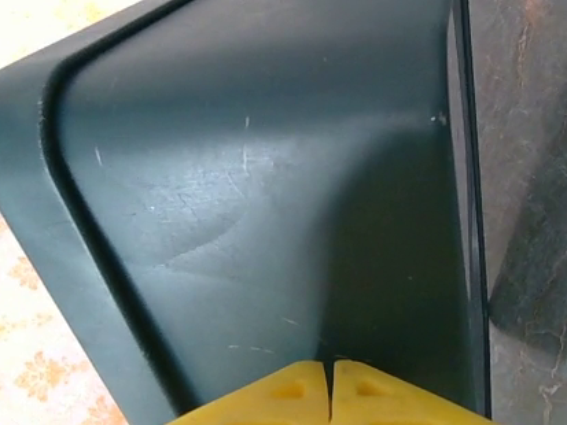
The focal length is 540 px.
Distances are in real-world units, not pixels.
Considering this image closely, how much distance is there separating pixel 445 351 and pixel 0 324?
0.73m

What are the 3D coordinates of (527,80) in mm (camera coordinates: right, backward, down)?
(88, -185, -48)

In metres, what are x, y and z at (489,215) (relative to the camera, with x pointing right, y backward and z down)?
(0.088, -0.222, 0.002)

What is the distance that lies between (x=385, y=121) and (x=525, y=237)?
162mm

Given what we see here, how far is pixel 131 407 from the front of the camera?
0.12m

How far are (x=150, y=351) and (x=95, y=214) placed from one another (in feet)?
0.10

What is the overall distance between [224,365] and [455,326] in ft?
0.14

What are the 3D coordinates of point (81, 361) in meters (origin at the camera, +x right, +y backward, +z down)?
(-0.248, -0.696, 0.183)

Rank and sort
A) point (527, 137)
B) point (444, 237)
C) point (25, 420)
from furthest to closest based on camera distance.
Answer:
point (25, 420) → point (527, 137) → point (444, 237)

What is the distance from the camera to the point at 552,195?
0.18 metres

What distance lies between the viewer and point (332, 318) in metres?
0.09

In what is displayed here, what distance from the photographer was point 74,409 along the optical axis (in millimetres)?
670

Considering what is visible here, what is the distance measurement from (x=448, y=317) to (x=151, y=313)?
0.168ft

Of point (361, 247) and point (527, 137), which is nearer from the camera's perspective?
point (361, 247)

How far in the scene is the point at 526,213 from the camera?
7.86 inches

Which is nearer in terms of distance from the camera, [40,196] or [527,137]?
[40,196]

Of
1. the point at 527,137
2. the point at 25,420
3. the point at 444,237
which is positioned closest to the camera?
the point at 444,237

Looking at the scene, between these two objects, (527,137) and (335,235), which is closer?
(335,235)

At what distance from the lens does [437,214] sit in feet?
0.23

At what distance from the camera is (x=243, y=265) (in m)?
0.09

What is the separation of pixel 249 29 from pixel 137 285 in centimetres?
4.7

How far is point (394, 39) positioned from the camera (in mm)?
70

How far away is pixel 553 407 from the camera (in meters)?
0.21
